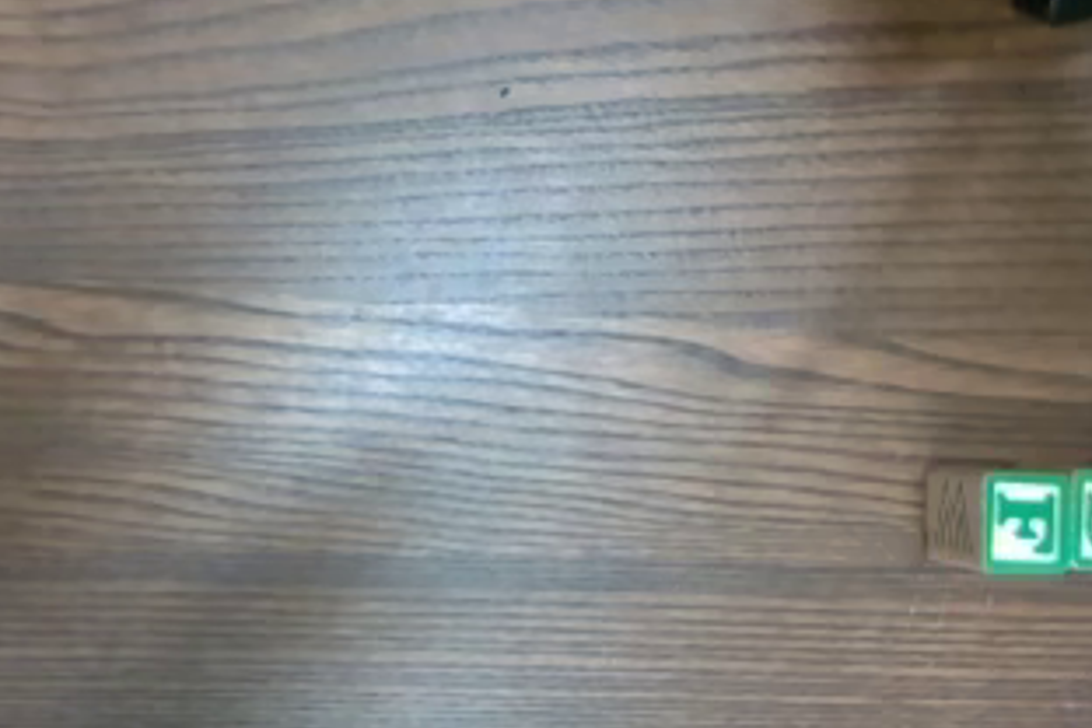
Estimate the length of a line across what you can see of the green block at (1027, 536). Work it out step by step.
Actual size ≈ 3.0 cm
Edge pixels: (1027, 474), (1027, 575)
Apparent size = 575 − 474 = 101 px
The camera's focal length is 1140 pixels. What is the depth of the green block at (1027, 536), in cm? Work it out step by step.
Distance from the camera = focal length × actual size ÷ apparent size = 1140 × 3.0 ÷ 101 = 33.9 cm
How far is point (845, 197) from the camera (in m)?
0.366
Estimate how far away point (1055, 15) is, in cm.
30.3
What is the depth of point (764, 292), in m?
0.358
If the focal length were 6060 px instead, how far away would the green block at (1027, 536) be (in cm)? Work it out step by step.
Distance from the camera = focal length × actual size ÷ apparent size = 6060 × 3.0 ÷ 101 = 180.0 cm
